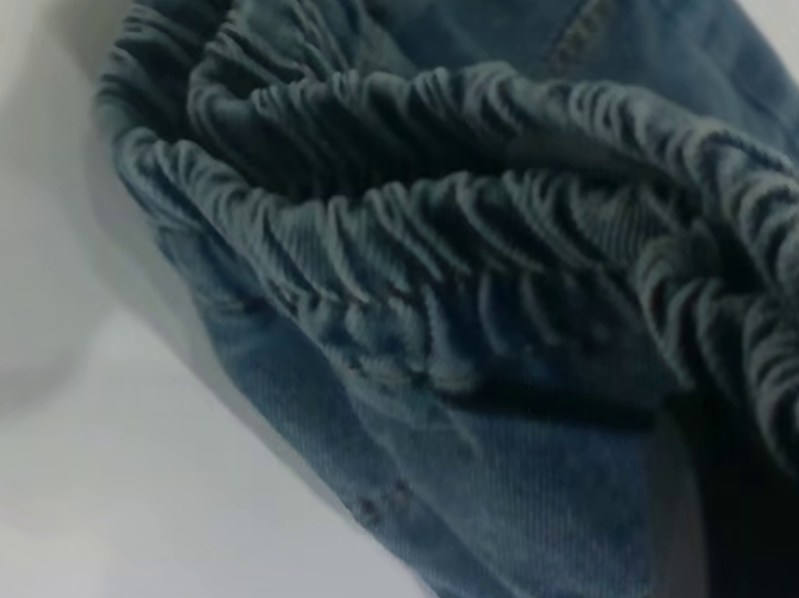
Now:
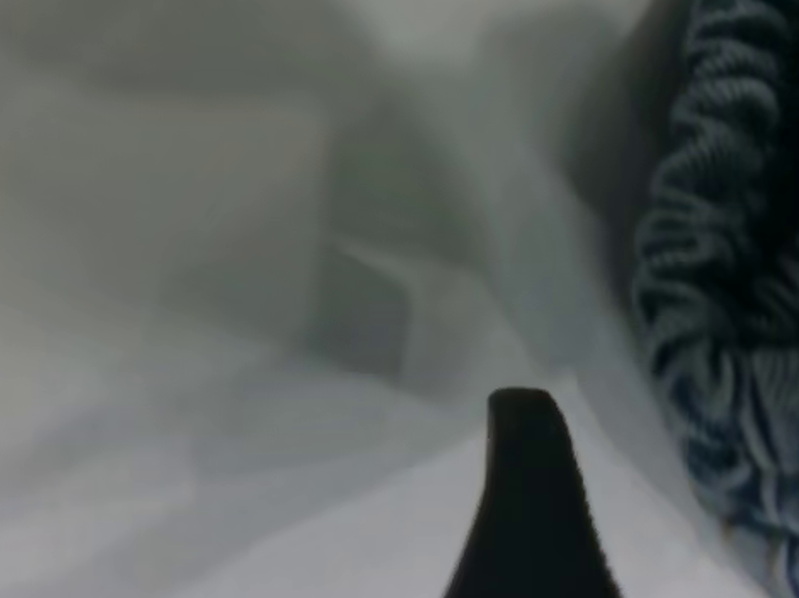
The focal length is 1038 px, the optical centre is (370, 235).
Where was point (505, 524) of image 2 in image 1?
on the gripper
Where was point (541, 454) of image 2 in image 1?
on the gripper
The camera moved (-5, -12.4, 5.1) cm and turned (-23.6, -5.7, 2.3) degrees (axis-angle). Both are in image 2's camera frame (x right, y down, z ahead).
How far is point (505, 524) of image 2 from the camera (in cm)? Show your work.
In image 1: it moves with the camera, so can't triangulate
Depth by eye ≈ 9.5 cm
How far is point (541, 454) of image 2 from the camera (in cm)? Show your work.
In image 1: it moves with the camera, so can't triangulate
Depth by eye ≈ 10.8 cm
